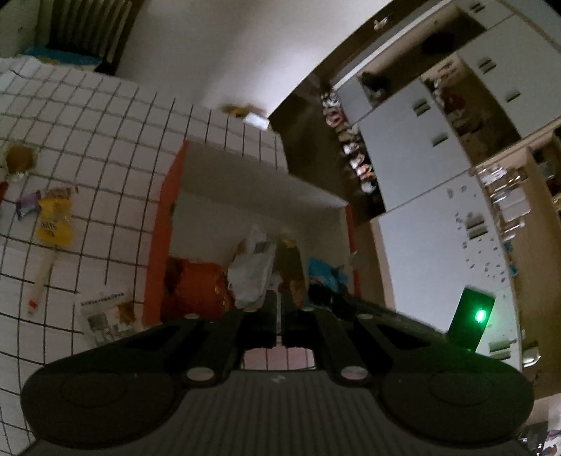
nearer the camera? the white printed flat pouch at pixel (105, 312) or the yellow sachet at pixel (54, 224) the yellow sachet
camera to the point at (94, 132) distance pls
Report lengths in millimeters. 308 millimeters
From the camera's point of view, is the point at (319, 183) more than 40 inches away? yes
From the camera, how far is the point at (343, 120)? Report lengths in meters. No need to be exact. 2.38 meters
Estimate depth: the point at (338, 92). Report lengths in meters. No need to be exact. 2.61 meters
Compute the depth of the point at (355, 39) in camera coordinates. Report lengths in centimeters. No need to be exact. 215 centimeters
